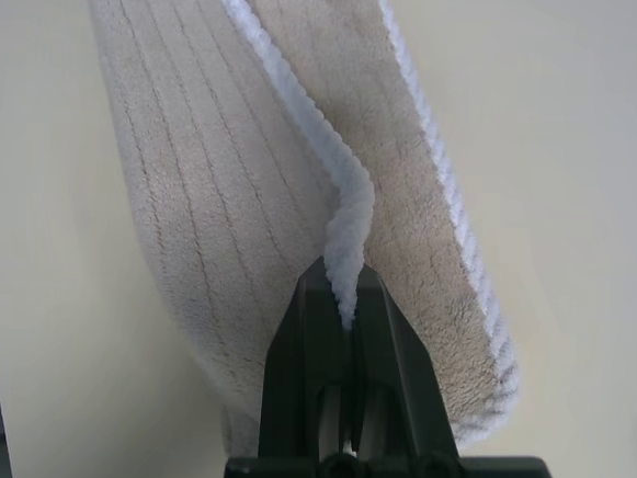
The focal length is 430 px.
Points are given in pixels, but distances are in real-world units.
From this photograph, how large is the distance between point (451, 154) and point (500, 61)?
0.052 m

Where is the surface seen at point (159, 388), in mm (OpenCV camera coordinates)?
(-61, 57, 161)

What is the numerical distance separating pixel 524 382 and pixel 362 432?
10.2cm

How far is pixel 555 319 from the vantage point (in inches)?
6.57

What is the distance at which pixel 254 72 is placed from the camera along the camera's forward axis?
171mm

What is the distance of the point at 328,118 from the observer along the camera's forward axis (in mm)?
180

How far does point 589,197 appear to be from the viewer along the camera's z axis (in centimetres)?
17.9

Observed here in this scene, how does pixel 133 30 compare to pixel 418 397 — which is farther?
pixel 133 30

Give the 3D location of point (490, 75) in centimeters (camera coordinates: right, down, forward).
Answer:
(7.6, -7.2, 19.3)

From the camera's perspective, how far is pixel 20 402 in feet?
0.525

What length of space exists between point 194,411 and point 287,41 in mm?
160

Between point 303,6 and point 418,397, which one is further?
point 303,6

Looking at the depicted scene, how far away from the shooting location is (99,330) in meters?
0.167

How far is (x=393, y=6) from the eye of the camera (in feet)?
0.652

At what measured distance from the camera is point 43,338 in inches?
6.55

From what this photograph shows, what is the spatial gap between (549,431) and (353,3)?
193mm

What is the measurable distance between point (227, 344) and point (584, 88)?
18.5 centimetres

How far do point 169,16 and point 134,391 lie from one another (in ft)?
0.536

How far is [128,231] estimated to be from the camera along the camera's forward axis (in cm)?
17.7

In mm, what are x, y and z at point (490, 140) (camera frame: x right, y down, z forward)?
(72, -41, 185)
